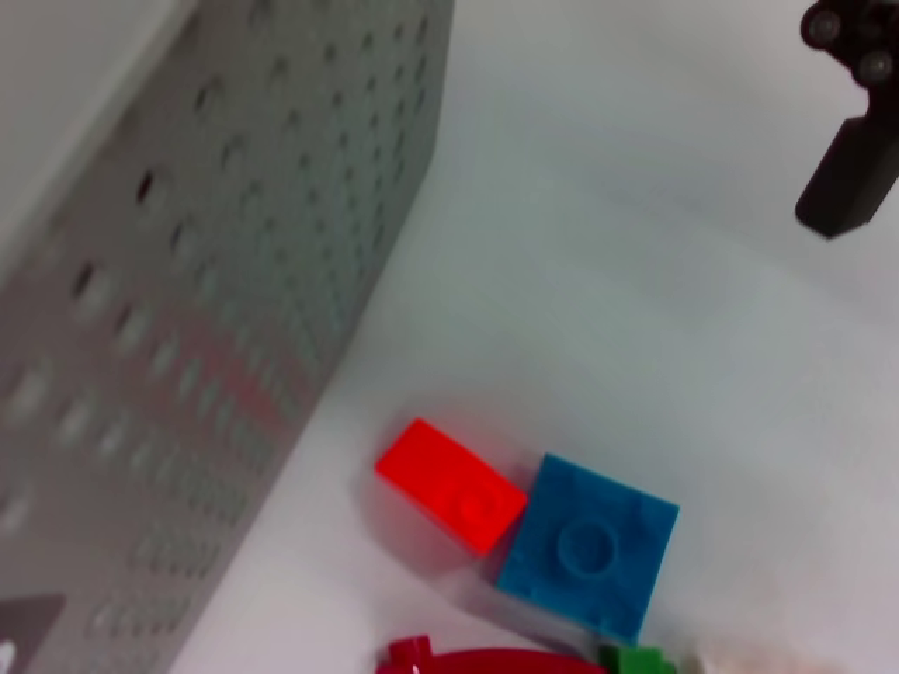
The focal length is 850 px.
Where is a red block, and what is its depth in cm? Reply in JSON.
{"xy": [429, 466], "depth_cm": 18.8}
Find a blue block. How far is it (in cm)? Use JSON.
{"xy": [592, 539], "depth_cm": 18.9}
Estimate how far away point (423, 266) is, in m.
0.216
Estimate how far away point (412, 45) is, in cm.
14.4
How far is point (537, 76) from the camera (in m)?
0.232
